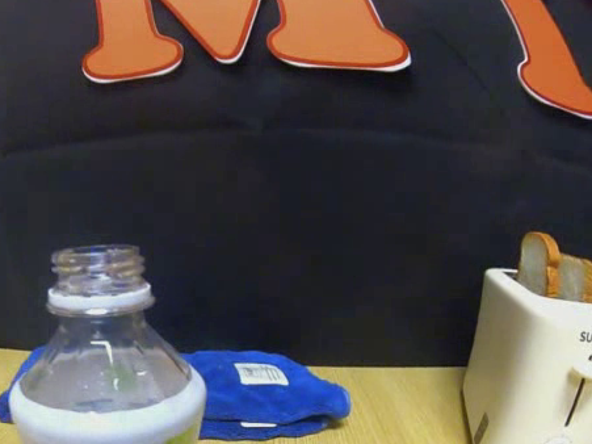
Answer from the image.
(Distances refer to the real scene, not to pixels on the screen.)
direct distance the spot at (214, 338)–the spot at (376, 436) = 0.208 meters
camera depth of the spot at (239, 292) = 0.419 meters
3D distance between the spot at (394, 333) and the spot at (256, 309) = 0.151 meters
